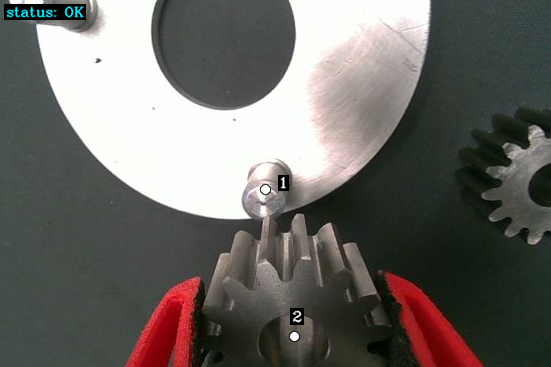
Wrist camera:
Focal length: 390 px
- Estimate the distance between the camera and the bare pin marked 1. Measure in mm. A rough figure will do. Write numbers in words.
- One hundred twenty-two millimetres
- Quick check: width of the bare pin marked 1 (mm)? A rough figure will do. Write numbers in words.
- Fourteen millimetres
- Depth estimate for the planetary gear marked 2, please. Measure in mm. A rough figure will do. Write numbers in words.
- Ninety-three millimetres
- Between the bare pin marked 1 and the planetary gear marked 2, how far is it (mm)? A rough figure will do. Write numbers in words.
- Forty-seven millimetres
